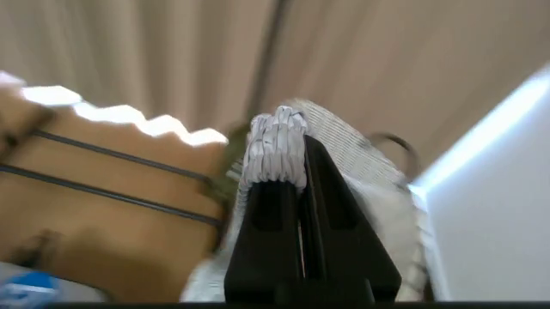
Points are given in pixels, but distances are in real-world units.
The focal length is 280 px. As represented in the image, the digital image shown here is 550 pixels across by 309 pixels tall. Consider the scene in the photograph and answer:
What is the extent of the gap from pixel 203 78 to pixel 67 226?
597mm

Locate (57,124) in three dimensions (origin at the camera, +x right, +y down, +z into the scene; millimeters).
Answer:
(-731, -108, 927)

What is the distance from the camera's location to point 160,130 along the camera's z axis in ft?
3.38

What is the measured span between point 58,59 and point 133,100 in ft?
0.83

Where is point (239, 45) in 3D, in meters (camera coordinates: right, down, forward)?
(-0.107, -0.343, 0.858)

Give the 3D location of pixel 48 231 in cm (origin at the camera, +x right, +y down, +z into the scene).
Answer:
(-60.8, 20.1, 74.2)

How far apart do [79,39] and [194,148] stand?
49.2cm

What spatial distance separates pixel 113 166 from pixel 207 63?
17.80 inches

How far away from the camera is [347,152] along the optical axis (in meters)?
0.72

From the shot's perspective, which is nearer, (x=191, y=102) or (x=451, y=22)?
(x=451, y=22)

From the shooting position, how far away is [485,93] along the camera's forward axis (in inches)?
34.10

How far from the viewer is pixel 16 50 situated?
87.9 cm

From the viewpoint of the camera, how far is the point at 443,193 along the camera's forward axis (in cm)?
96.8

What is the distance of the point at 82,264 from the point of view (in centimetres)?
71.7

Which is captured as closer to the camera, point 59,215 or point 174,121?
point 59,215

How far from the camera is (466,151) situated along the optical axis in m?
0.91

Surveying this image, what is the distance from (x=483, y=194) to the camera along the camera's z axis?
82.1 centimetres

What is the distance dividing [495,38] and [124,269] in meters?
1.18

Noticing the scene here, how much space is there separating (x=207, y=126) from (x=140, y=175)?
31.7cm

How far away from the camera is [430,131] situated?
101.5cm
